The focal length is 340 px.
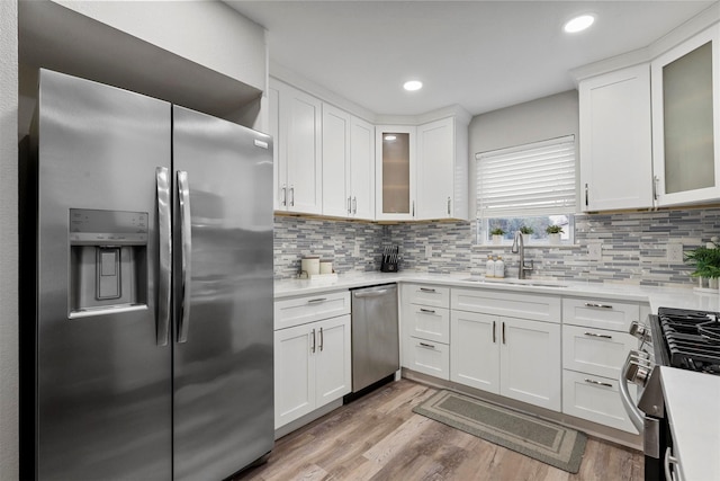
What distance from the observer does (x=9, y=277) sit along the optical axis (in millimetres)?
1095

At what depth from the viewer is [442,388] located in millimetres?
2781

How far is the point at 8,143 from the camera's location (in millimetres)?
1105

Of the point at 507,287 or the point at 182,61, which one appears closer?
the point at 182,61

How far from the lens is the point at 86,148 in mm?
1157

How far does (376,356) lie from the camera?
2.69 metres

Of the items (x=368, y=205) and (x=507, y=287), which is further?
(x=368, y=205)

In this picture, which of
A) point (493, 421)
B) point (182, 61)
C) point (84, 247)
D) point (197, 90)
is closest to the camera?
point (84, 247)

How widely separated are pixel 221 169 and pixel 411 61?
4.94 feet

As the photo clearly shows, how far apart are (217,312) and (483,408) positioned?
1.99 m

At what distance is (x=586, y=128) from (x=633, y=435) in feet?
6.45

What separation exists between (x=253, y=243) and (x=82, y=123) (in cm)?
79

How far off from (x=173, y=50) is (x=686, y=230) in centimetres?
319

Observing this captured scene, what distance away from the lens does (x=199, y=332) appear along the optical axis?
1.46m

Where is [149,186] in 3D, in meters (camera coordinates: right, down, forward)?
(-0.82, -0.21, 1.31)

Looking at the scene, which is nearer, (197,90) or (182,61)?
(182,61)

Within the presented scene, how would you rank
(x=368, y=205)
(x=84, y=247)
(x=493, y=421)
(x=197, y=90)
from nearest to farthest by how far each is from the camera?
1. (x=84, y=247)
2. (x=197, y=90)
3. (x=493, y=421)
4. (x=368, y=205)

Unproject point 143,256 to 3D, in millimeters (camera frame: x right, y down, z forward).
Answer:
(-841, 61, 1310)

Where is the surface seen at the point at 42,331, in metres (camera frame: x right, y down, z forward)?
(-1.02, 0.29, 1.08)

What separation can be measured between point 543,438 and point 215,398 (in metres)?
1.92

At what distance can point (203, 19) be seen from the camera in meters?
1.62

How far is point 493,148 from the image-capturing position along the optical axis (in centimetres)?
315

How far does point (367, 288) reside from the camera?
262cm
